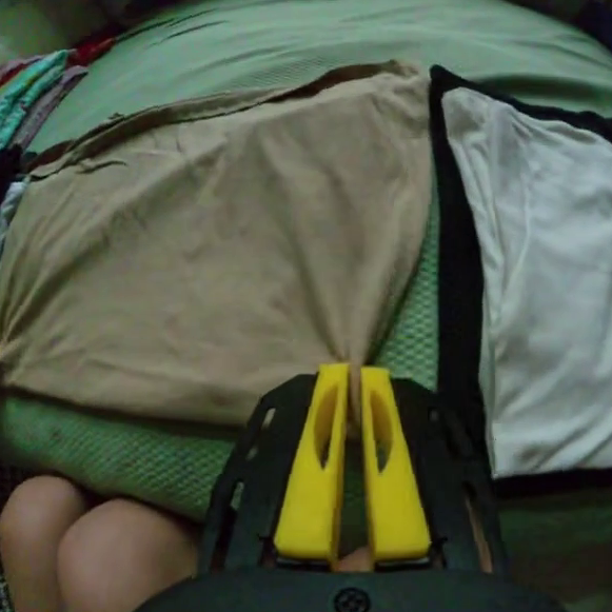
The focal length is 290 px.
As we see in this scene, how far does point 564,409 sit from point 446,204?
0.579ft

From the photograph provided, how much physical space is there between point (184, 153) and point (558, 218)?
0.350 m

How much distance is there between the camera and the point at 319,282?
0.684ft

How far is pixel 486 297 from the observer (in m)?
0.171

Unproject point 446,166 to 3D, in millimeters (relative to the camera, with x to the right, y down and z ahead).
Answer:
(112, -126, 227)

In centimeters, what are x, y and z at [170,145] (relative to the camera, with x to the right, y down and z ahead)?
(-15.9, -18.8, 30.9)

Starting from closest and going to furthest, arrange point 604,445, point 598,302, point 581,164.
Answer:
point 604,445 < point 598,302 < point 581,164

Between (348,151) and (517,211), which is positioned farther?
(348,151)

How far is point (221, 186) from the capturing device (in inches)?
10.54

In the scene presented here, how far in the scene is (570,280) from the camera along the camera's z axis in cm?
15.5

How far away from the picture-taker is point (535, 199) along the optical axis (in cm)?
18.5

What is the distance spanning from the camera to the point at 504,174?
19.2cm

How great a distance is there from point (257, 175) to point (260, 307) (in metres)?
0.126

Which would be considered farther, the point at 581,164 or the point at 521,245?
the point at 581,164

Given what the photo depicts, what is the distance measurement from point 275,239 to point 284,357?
0.096 m

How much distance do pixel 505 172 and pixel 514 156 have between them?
25 mm

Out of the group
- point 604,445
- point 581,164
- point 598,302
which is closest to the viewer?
point 604,445

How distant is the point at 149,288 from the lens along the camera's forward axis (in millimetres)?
252

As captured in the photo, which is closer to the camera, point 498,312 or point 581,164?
point 498,312

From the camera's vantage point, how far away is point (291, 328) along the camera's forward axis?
0.207m

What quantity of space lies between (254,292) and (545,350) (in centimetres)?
20.6

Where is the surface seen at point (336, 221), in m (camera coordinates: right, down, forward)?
(0.022, -0.066, 0.228)

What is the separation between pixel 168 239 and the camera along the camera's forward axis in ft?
0.871
